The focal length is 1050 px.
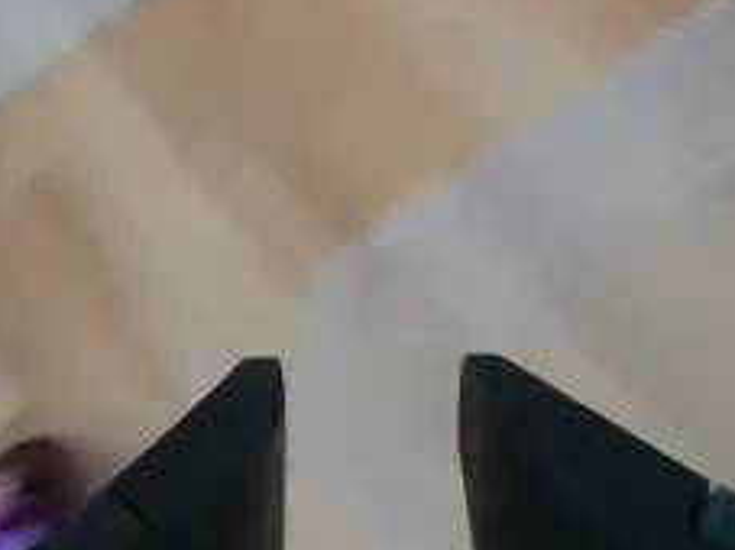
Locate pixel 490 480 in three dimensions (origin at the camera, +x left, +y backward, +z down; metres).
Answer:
(-0.011, -0.097, 0.018)

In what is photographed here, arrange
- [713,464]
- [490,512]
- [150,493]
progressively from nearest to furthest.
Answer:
[150,493] → [490,512] → [713,464]

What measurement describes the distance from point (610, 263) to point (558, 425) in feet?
0.537

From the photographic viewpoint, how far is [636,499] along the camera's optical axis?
7.6 centimetres

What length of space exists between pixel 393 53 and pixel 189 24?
57 millimetres

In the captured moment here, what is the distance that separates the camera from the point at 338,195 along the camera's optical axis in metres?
0.262

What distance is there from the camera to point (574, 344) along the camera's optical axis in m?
0.246

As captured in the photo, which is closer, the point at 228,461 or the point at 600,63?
the point at 228,461

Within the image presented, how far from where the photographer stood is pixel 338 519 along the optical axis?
0.247 m

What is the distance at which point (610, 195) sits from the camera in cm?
25.1

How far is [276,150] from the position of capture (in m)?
0.267

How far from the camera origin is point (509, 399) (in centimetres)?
9.6

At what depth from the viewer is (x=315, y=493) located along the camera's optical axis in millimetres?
249

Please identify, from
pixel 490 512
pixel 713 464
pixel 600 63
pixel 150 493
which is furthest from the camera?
pixel 600 63

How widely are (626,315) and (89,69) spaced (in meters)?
0.154

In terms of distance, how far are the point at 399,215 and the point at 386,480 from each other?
0.207ft

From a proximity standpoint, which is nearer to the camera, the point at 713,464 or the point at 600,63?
the point at 713,464

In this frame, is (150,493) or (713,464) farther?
(713,464)

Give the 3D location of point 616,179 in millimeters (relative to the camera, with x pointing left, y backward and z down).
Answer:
(-58, -252, -23)

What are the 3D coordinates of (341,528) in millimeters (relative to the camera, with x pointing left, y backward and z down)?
(6, -246, 58)

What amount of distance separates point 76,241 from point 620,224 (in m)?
0.136

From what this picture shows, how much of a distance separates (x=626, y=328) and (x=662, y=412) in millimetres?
20

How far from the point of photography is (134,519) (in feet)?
0.227
